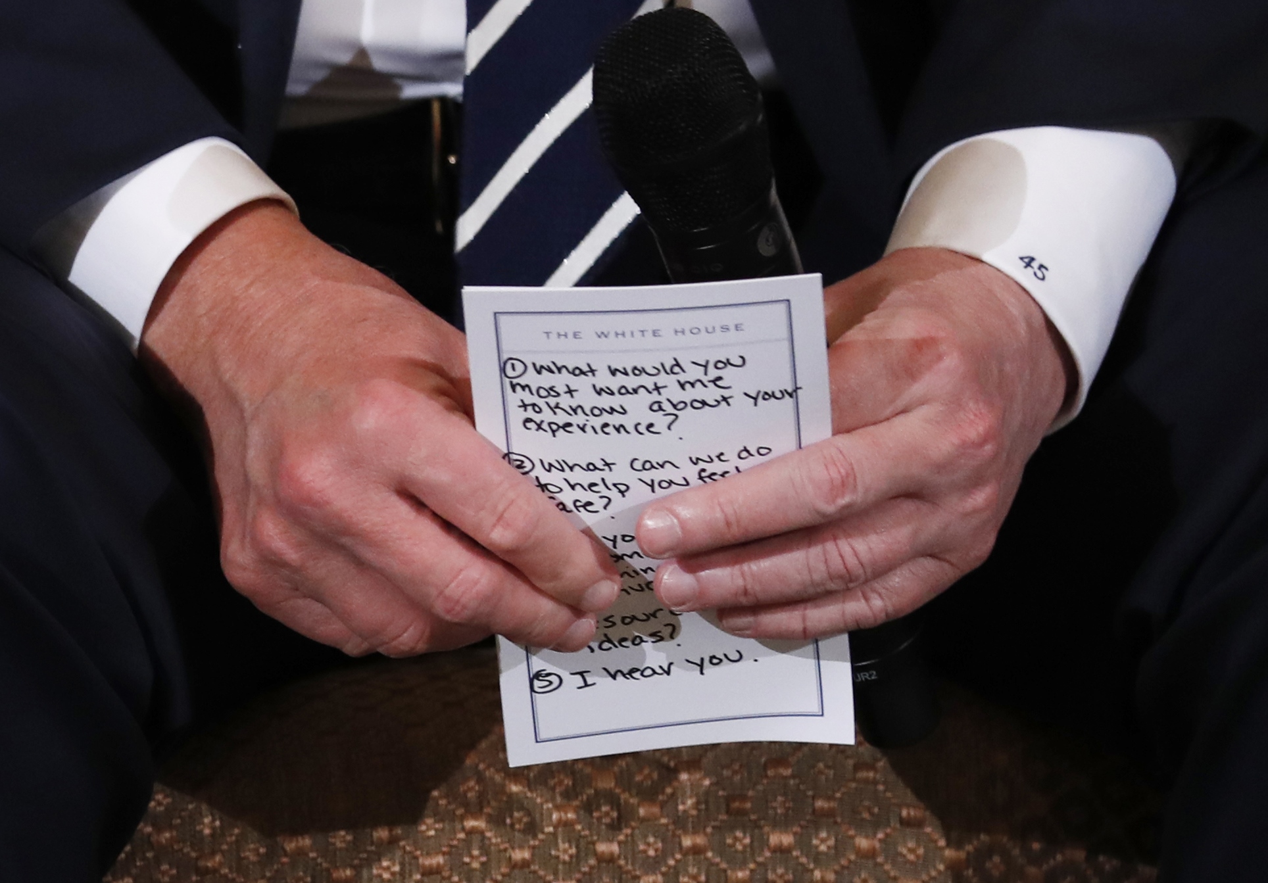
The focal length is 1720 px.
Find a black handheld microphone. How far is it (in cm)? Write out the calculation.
Location: (731, 236)
Edges: (644, 18), (913, 738)
Size in the image = √((913 − 644)² + (738 − 18)²) = 769 px
Real size ≈ 21.6 cm
Distance from the camera = focal length × real size ÷ size in the image = 1720 × 21.6 ÷ 769 = 48.3 cm
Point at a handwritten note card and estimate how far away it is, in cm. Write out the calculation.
Location: (628, 451)
Edges: (635, 288), (677, 744)
Size in the image = √((677 − 635)² + (744 − 288)²) = 458 px
Real size ≈ 13.2 cm
Distance from the camera = focal length × real size ÷ size in the image = 1720 × 13.2 ÷ 458 = 49.6 cm
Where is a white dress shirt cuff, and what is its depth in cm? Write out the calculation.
Location: (1050, 221)
Edges: (921, 170), (1144, 261)
Size in the image = √((1144 − 921)² + (261 − 170)²) = 241 px
Real size ≈ 8.2 cm
Distance from the camera = focal length × real size ÷ size in the image = 1720 × 8.2 ÷ 241 = 58.5 cm
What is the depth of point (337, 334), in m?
0.535
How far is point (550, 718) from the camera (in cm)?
53.6
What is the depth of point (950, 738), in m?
0.639
